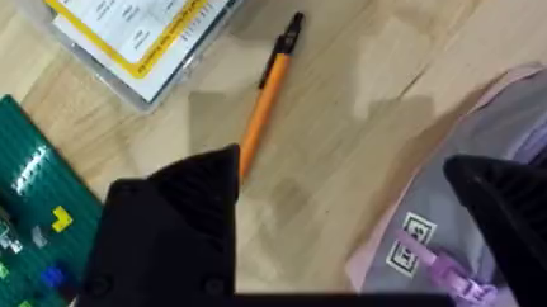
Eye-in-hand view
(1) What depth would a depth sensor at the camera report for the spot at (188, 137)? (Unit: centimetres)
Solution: Around 36.6 centimetres.
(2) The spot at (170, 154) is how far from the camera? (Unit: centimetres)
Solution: 36.8 centimetres.
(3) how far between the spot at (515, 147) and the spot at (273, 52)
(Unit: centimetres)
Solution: That's roughly 17.4 centimetres.
